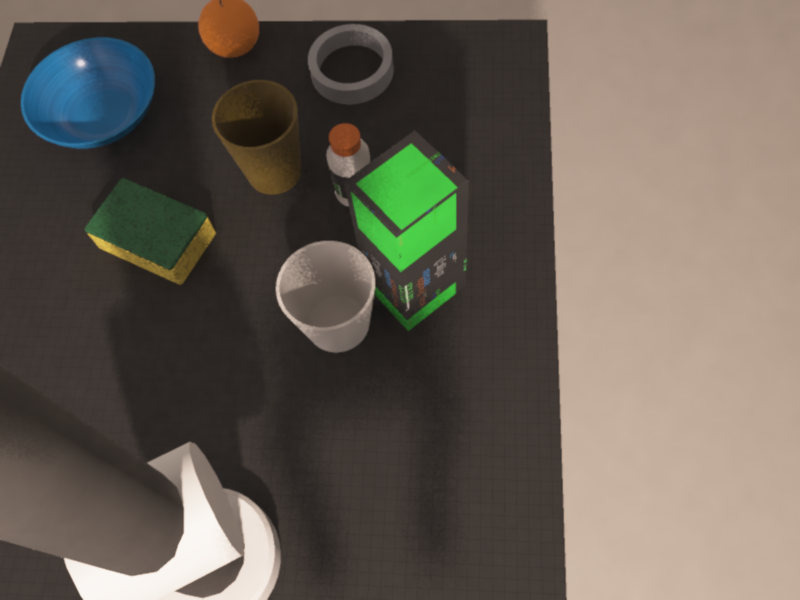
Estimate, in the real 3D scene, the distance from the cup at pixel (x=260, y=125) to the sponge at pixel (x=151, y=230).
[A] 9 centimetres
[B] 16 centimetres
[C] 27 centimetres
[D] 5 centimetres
[B] 16 centimetres
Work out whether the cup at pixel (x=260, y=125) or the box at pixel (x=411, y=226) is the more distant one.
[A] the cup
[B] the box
[A] the cup
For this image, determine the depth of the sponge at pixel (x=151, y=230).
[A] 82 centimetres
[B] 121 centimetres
[A] 82 centimetres
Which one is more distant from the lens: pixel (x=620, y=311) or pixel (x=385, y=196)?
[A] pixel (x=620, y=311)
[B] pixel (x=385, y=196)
[A] pixel (x=620, y=311)
